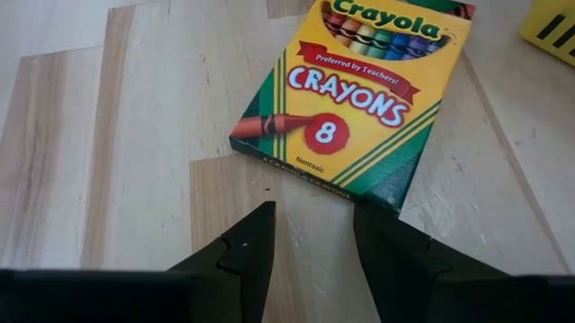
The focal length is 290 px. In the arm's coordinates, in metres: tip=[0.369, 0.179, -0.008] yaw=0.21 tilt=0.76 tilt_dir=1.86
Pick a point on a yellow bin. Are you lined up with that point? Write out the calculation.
Yellow bin: at (548, 30)
Going straight down, the gripper lands at: (316, 215)
Error right in the image ~ 0.103 m
Error up in the image ~ 0.077 m
Image right, in the arm's axes = (cos(yaw), sin(yaw)) = (cos(0.21), sin(0.21)) = (0.978, 0.208)
Image up, in the arm's axes = (-sin(yaw), cos(yaw)) = (-0.208, 0.978)
Move = error right * image right + error up * image up = 0.103 * (0.978, 0.208) + 0.077 * (-0.208, 0.978) = (0.085, 0.097) m
New position = tip + move = (0.369, 0.179) + (0.085, 0.097) = (0.454, 0.276) m
Distance to move = sqrt(0.085**2 + 0.097**2) = 0.129 m
Lined up (within 0.02 m)? 0.129 >= 0.02, so no
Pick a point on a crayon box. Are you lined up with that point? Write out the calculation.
Crayon box: at (336, 121)
Going straight down, the gripper lands at: (316, 215)
Error right in the image ~ 0.009 m
Error up in the image ~ 0.035 m
Image right, in the arm's axes = (cos(yaw), sin(yaw)) = (cos(0.21), sin(0.21)) = (0.978, 0.208)
Image up, in the arm's axes = (-sin(yaw), cos(yaw)) = (-0.208, 0.978)
Move = error right * image right + error up * image up = 0.009 * (0.978, 0.208) + 0.035 * (-0.208, 0.978) = (0.002, 0.036) m
New position = tip + move = (0.369, 0.179) + (0.002, 0.036) = (0.371, 0.215) m
Distance to move = sqrt(0.002**2 + 0.036**2) = 0.036 m
Lined up (within 0.02 m)? 0.036 >= 0.02, so no
